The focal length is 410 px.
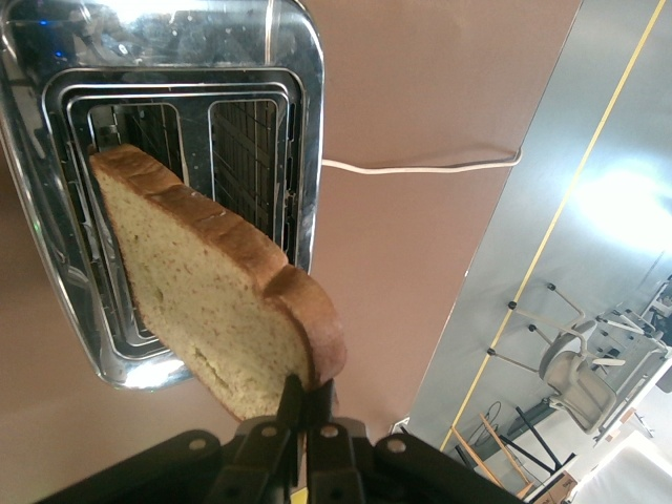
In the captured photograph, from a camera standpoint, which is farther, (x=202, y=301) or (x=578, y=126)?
(x=578, y=126)

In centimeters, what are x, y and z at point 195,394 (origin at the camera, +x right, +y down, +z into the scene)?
(-19.9, 19.6, 56.4)

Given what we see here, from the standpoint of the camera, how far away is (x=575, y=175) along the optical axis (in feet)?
8.505

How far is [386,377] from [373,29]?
655mm

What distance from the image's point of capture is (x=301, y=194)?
0.842 feet

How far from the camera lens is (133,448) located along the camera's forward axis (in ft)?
1.806

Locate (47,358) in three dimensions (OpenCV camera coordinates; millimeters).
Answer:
(-300, 108, 415)

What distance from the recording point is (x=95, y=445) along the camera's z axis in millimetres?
510

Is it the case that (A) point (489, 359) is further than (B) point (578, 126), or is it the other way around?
(A) point (489, 359)

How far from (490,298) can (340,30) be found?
270.3 centimetres

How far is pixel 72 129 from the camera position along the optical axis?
0.576ft

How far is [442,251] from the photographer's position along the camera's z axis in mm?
721

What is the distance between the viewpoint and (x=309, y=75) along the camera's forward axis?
218mm

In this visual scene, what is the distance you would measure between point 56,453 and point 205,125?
0.494 metres

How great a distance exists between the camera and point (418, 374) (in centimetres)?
92.9

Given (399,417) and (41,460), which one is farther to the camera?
(399,417)

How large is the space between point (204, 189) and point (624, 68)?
9.272 ft

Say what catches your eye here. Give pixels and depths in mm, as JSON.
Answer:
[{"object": "toaster", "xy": [298, 126], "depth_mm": 234}, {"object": "bread", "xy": [200, 290], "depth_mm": 179}]
